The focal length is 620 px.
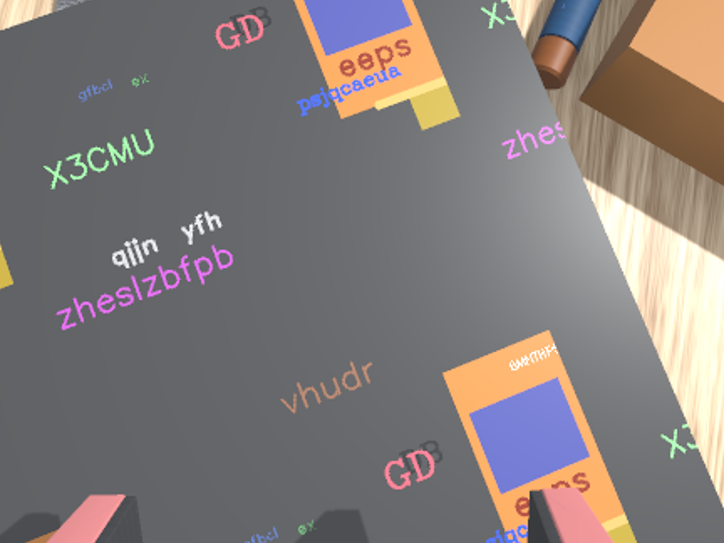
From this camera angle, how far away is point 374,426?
0.153m

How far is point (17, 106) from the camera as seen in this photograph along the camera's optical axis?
0.528 ft

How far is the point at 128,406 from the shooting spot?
0.506 feet

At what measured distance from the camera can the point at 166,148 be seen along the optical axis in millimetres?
160

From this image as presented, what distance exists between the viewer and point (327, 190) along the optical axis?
0.159 meters

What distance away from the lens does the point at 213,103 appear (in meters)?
0.161

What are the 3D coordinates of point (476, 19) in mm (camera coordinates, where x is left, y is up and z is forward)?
(-31, 67, 162)

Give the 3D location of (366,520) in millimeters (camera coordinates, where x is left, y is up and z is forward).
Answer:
(-1, -61, 152)

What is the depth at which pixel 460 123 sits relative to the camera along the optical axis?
160 millimetres

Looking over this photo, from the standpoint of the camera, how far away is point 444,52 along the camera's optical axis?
16.1cm
